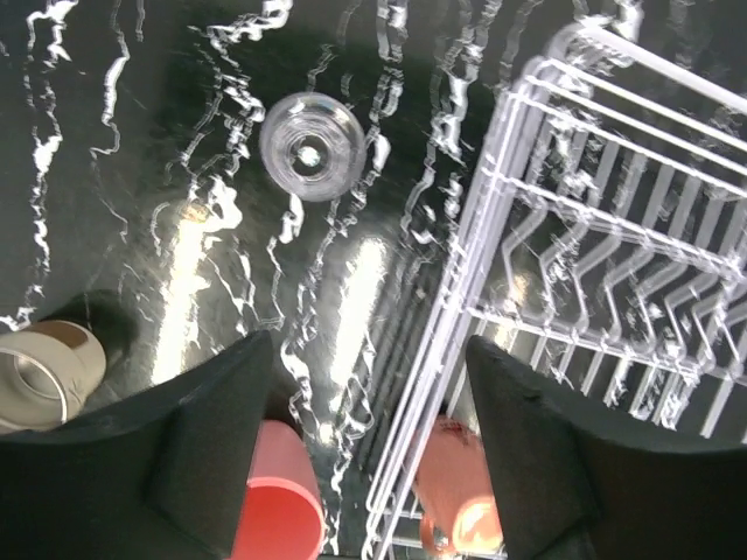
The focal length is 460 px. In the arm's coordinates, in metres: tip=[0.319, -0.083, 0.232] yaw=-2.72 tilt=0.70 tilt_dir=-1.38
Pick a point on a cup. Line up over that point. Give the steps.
Cup: at (281, 524)
Spot straight below the gripper: (319, 257)
Gap right in the image ≈ -0.034 m
Gap up in the image ≈ -0.182 m
Image right, in the arm's axes = (cos(yaw), sin(yaw)) = (cos(-2.72), sin(-2.72)) = (-0.912, -0.409)
Image up, in the arm's axes = (-sin(yaw), cos(yaw)) = (0.409, -0.912)
Move = gap right × image right + gap up × image up = -0.034 × (-0.912, -0.409) + (-0.182) × (0.409, -0.912) = (-0.043, 0.180) m
Goal = tip + move = (0.319, -0.083) + (-0.043, 0.180) = (0.276, 0.097) m
Distance to move = √((-0.043)² + 0.180²) = 0.185 m
Lined up before moving (within 0.02 m)? 0.185 ≥ 0.02, so no
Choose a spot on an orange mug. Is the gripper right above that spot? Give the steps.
Orange mug: at (452, 478)
Spot straight below the gripper: (319, 257)
Gap right in the image ≈ 0.087 m
Gap up in the image ≈ -0.151 m
Image right, in the arm's axes = (cos(yaw), sin(yaw)) = (cos(-2.72), sin(-2.72)) = (-0.912, -0.409)
Image up, in the arm's axes = (-sin(yaw), cos(yaw)) = (0.409, -0.912)
Move = gap right × image right + gap up × image up = 0.087 × (-0.912, -0.409) + (-0.151) × (0.409, -0.912) = (-0.141, 0.102) m
Goal = tip + move = (0.319, -0.083) + (-0.141, 0.102) = (0.178, 0.019) m
Distance to move = √((-0.141)² + 0.102²) = 0.174 m
Lined up (within 0.02 m)? 0.174 ≥ 0.02, so no
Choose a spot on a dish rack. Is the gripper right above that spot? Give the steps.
Dish rack: at (598, 257)
Spot straight below the gripper: (319, 257)
Gap right in the image ≈ 0.253 m
Gap up in the image ≈ -0.002 m
Image right, in the arm's axes = (cos(yaw), sin(yaw)) = (cos(-2.72), sin(-2.72)) = (-0.912, -0.409)
Image up, in the arm's axes = (-sin(yaw), cos(yaw)) = (0.409, -0.912)
Move = gap right × image right + gap up × image up = 0.253 × (-0.912, -0.409) + (-0.002) × (0.409, -0.912) = (-0.232, -0.102) m
Goal = tip + move = (0.319, -0.083) + (-0.232, -0.102) = (0.087, -0.185) m
Distance to move = √((-0.232)² + (-0.102)²) = 0.253 m
Lined up (within 0.02 m)? 0.253 ≥ 0.02, so no
